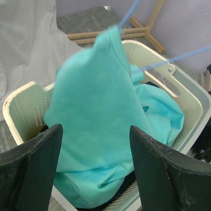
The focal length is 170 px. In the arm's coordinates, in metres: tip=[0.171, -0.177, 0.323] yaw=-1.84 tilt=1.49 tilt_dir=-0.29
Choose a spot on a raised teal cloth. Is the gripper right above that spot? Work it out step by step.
Raised teal cloth: pixel (97, 100)
Spot straight below the gripper: (76, 181)
Error right in the picture: about 0.016 m
Error up in the picture: about 0.102 m
Picture right, in the arm's axes = (cos(yaw), sin(yaw)) = (cos(-1.84), sin(-1.84)) = (-0.266, -0.964)
Picture up, in the arm's axes = (-sin(yaw), cos(yaw)) = (0.964, -0.266)
Move = error right * picture right + error up * picture up = 0.016 * (-0.266, -0.964) + 0.102 * (0.964, -0.266) = (0.094, -0.043) m
Goal = tip + move = (0.171, -0.177) + (0.094, -0.043) = (0.265, -0.220) m
Distance to move = sqrt(0.094^2 + (-0.043)^2) = 0.103 m
Lined up (within 0.02 m)? 0.103 >= 0.02, so no
